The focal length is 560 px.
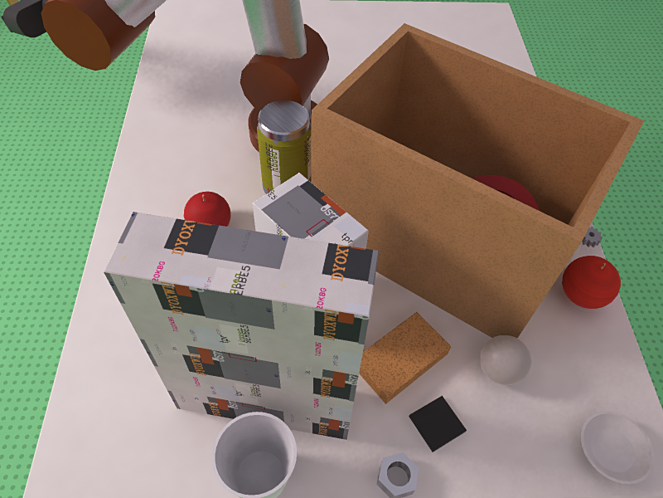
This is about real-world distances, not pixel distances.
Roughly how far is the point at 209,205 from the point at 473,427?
42.1cm

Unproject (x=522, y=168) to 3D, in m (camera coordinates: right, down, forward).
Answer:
(0.249, -0.104, 0.734)

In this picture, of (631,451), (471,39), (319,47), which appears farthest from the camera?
(471,39)

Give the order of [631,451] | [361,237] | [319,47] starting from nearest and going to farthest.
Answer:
[361,237], [631,451], [319,47]

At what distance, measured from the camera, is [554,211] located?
0.752 metres

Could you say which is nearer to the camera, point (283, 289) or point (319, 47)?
point (283, 289)

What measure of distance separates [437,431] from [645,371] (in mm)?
272

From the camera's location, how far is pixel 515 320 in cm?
64.7

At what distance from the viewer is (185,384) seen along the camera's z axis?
1.852 ft

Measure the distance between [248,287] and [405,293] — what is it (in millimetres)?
366

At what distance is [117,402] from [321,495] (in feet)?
0.821

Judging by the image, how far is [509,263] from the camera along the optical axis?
586 mm

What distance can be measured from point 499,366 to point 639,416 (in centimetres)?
17.8

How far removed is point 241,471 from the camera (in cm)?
59.2

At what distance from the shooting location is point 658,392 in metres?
1.373

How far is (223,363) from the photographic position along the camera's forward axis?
503 mm

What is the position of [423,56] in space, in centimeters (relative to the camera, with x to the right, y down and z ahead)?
(11.5, -24.0, 70.4)

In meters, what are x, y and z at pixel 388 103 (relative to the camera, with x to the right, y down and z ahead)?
(0.076, -0.195, 0.755)

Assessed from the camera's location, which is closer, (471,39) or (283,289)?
(283,289)

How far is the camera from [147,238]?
0.422 m

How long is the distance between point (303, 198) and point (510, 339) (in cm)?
28.4

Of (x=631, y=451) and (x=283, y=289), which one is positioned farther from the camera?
(x=631, y=451)

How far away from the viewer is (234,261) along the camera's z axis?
1.354 ft
